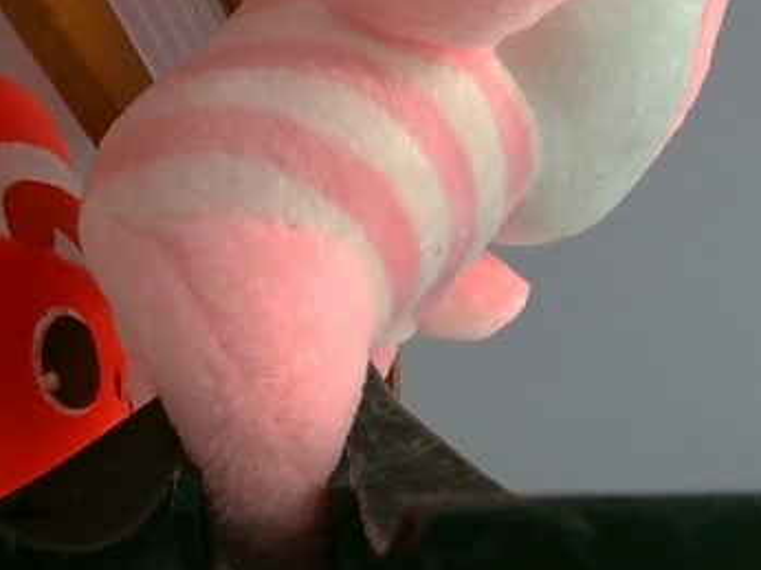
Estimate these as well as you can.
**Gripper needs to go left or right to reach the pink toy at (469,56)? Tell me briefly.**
The pink toy at (469,56) is positioned to the gripper's right.

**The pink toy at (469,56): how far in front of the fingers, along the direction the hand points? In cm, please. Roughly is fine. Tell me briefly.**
The approach depth from the fingertips to the pink toy at (469,56) is about 2 cm.

